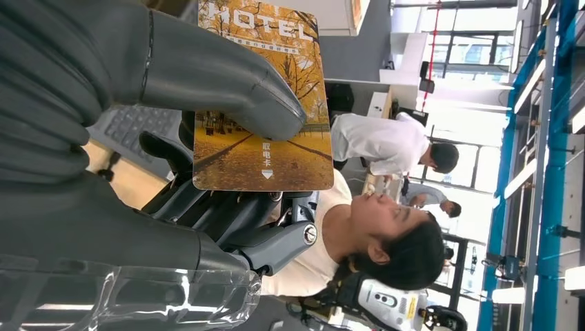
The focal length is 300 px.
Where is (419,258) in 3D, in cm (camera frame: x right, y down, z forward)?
(26.2, 18.1, 60.3)

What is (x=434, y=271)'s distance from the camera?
1.967ft

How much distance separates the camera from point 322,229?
0.77m

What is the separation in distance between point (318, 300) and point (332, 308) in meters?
0.11

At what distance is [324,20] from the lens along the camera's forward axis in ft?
2.07

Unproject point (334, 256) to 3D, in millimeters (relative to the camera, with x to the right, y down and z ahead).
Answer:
(110, 218, 746)

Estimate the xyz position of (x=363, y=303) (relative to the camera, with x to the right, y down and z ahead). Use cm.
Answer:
(42.4, 78.9, 174.5)

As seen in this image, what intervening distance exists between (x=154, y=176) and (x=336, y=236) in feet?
1.45

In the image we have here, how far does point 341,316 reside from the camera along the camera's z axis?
193.2 cm

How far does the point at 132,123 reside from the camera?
0.46 meters

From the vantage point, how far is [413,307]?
164.3cm

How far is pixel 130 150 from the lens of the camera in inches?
18.34

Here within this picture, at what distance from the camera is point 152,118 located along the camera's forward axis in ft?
1.62

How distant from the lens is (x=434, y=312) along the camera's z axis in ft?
5.42
